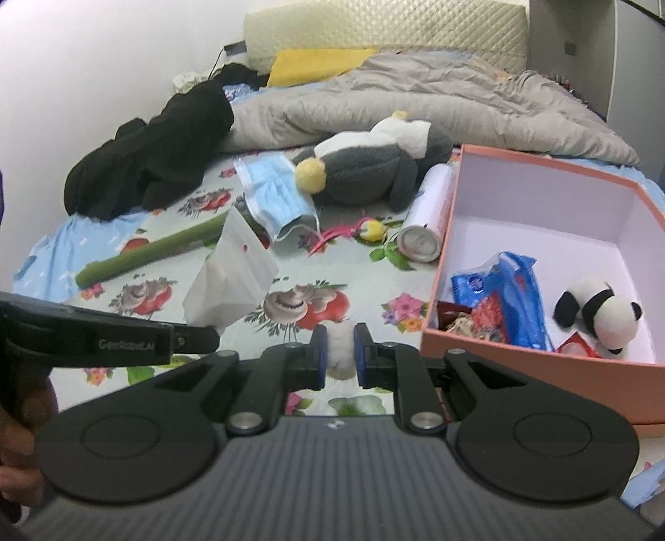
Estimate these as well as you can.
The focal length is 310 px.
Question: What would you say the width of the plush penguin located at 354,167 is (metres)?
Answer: 0.135

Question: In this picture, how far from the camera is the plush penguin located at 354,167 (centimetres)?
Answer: 41.8

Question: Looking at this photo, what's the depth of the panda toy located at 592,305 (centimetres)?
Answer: 24.6

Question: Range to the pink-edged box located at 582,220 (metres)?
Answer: 0.374

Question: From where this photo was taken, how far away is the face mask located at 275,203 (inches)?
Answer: 17.3

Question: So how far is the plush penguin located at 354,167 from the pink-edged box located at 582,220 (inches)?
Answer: 14.7

